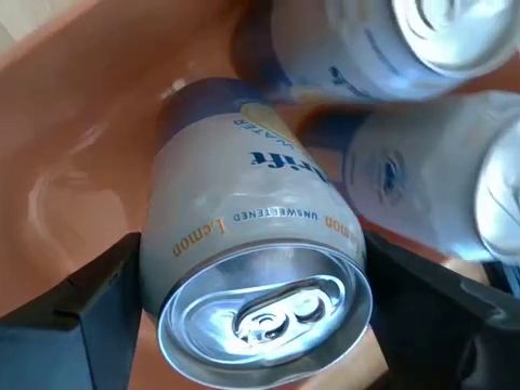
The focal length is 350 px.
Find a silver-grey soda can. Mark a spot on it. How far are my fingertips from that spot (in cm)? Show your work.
Where the fingertips would meet: pixel (257, 254), depth ≈ 10.9 cm
Silver-grey soda can: pixel (250, 249), depth ≈ 7.7 cm
Forward = object depth − fingertip depth = 7.7 − 10.9 = -3.2 cm
Right of the fingertips ≈ -0.5 cm
Down from the fingertips ≈ -0.6 cm
Distance = √(forward² + right² + down²) = √((-3.2)² + (-0.5)² + (-0.6)²) = 3.3 cm
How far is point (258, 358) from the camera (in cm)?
9.9
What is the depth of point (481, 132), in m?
0.119
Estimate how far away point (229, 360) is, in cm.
9.7
